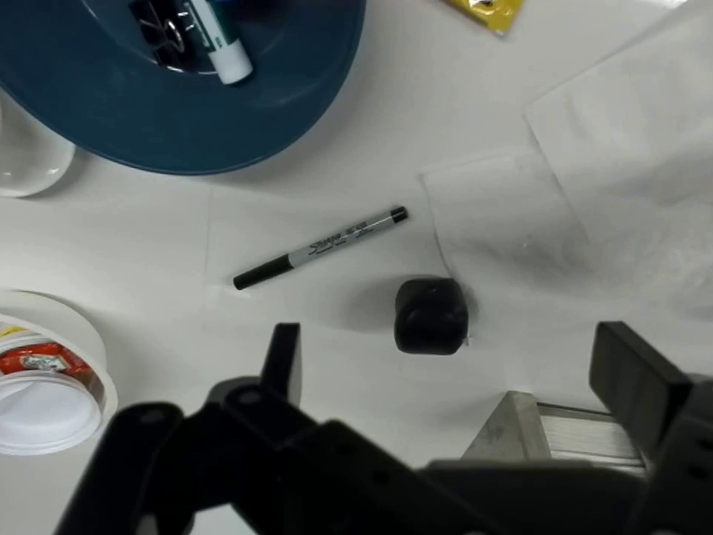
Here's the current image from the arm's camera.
Query: Which one is farther, camera-wise: the blue bowl @ x=113, y=96 or the Sharpie marker @ x=319, y=249?
Result: The Sharpie marker
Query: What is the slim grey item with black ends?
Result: A Sharpie marker
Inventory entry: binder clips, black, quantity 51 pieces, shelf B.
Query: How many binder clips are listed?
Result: The entry lists 51 pieces.
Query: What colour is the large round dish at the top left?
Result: Dark blue
Query: 20 cm: is the surface at x=51, y=221 farther than that from the camera?
Result: Yes
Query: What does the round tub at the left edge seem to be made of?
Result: It seems to be made of white plastic.
Query: Determine the distance from the blue bowl @ x=113, y=96 to the tabletop @ x=151, y=253. (Unit: centimeters)
Result: 13.2 cm
